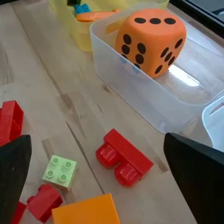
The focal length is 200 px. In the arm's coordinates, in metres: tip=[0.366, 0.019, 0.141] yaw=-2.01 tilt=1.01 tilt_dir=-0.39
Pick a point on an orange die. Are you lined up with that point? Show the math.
Orange die: at (150, 39)
Spot straight below the gripper: (104, 200)
Error right in the image ≈ 0.076 m
Error up in the image ≈ 0.194 m
Image right, in the arm's axes = (cos(yaw), sin(yaw)) = (cos(-2.01), sin(-2.01)) = (-0.425, -0.905)
Image up, in the arm's axes = (-sin(yaw), cos(yaw)) = (0.905, -0.425)
Move = error right × image right + error up × image up = 0.076 × (-0.425, -0.905) + 0.194 × (0.905, -0.425) = (0.143, -0.151) m
Target = tip + move = (0.366, 0.019) + (0.143, -0.151) = (0.509, -0.132) m
Distance to move = √(0.143² + (-0.151)²) = 0.208 m
Lined up (within 0.02 m)? 0.208 ≥ 0.02, so no
